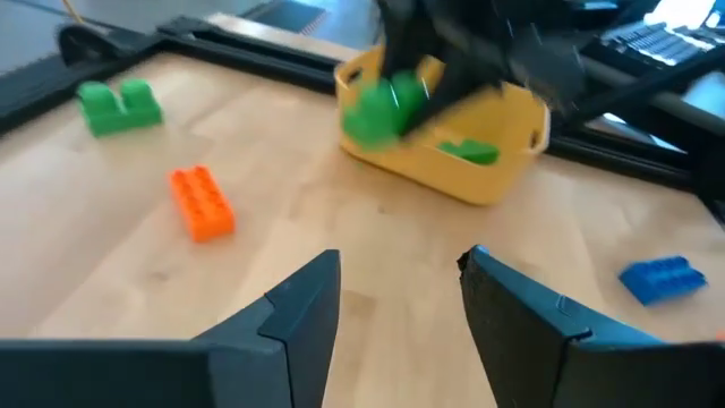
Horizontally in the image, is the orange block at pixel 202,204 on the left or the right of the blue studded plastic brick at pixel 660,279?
left
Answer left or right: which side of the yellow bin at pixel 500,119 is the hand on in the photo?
left
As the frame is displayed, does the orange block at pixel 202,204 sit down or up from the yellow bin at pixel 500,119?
down
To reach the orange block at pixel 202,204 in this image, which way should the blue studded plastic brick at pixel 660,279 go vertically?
up
